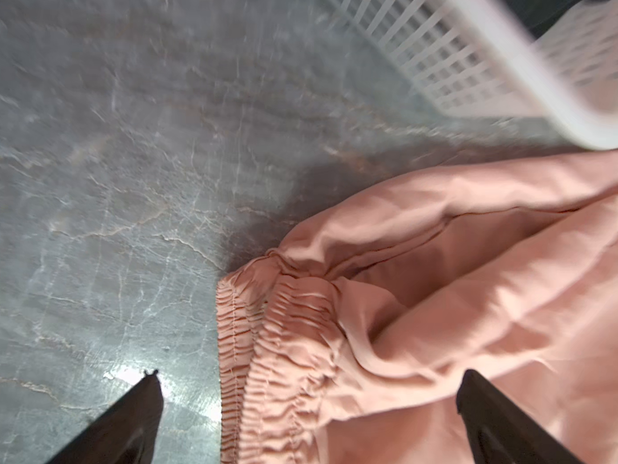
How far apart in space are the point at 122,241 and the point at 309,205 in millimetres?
117

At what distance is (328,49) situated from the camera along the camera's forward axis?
20.3cm

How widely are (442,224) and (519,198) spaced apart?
65 mm

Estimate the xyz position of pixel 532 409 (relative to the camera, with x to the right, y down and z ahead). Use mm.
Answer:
(164, 121, 225)

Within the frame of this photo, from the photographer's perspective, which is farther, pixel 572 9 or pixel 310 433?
pixel 572 9

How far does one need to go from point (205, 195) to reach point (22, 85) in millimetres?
114

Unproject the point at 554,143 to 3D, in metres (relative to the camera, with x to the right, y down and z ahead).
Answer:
(0.211, -0.071, 0.254)

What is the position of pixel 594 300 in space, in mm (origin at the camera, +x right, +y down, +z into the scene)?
(202, 45, 214)

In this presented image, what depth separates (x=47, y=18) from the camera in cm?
16.8

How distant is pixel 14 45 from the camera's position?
16.6 cm

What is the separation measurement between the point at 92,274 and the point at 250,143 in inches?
4.72

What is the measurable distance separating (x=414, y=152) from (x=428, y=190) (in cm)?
4.2

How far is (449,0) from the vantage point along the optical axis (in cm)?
10.8

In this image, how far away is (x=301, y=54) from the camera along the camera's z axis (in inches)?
7.84

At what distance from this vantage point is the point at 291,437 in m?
0.150

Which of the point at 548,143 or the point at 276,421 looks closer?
the point at 276,421

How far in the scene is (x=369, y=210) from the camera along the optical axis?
0.180 meters

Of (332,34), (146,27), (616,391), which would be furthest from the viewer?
(616,391)

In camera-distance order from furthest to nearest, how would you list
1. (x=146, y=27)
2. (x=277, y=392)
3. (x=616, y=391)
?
(x=616, y=391) → (x=146, y=27) → (x=277, y=392)

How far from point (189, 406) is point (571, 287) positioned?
26.2 centimetres

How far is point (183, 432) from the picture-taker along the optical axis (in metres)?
0.195

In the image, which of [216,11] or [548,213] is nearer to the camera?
[216,11]

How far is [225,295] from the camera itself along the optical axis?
18.4cm
